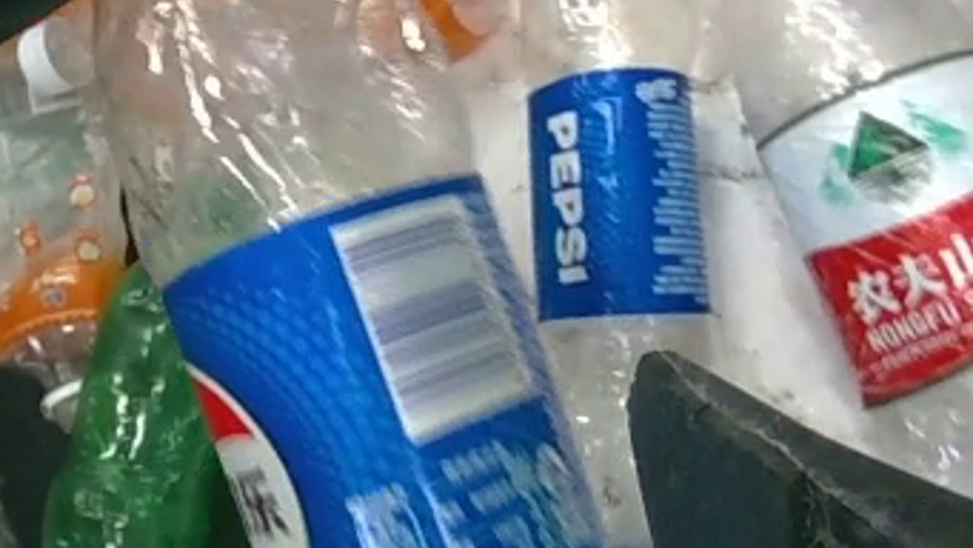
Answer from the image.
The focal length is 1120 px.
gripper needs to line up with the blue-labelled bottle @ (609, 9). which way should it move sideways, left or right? Right
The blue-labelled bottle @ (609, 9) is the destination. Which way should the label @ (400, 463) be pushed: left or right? Right
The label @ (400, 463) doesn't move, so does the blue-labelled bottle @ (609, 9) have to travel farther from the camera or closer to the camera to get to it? Closer
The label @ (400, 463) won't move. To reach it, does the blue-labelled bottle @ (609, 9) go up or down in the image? Down
